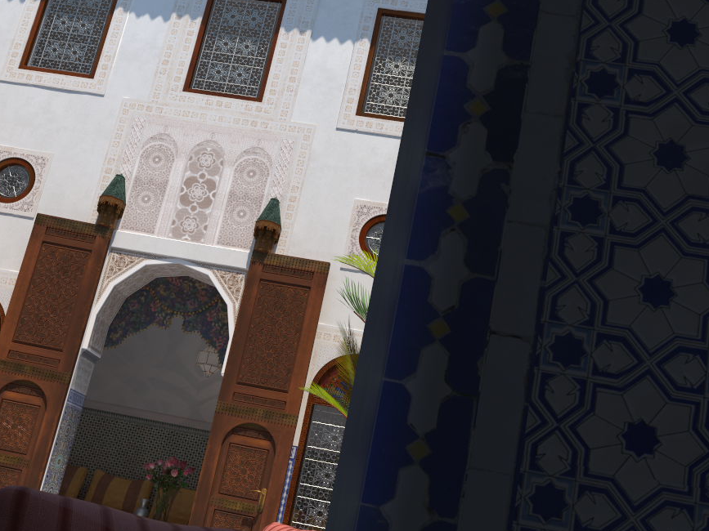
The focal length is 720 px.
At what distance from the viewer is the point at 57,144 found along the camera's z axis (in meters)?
5.72

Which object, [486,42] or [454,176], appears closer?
[454,176]

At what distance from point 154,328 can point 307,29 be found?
345 centimetres

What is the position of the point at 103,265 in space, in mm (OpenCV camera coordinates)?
(-1861, 4, 5308)

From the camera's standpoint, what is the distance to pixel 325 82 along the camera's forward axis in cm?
582

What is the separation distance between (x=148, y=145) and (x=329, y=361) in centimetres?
224

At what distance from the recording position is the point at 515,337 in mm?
274

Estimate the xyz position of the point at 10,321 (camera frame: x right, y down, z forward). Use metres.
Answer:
(-2.48, 0.40, 5.07)

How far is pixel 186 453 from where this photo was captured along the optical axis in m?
7.05

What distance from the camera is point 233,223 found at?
541 centimetres

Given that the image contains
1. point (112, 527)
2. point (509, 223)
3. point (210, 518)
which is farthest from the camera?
point (210, 518)

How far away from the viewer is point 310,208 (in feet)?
17.8

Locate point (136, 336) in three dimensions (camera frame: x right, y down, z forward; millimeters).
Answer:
(-2323, 756, 7527)

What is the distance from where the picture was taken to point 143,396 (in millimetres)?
7286

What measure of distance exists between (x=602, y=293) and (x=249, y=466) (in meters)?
4.69

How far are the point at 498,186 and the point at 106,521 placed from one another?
0.87 meters

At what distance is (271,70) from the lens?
19.3 ft

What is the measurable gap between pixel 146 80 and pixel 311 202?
1717mm

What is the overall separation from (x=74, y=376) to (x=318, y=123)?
263cm

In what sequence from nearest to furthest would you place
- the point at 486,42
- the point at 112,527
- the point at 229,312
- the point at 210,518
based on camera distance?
the point at 486,42 < the point at 112,527 < the point at 210,518 < the point at 229,312

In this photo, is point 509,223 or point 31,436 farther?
point 31,436

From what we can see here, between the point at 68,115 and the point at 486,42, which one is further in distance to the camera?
the point at 68,115

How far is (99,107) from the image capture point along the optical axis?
5823mm
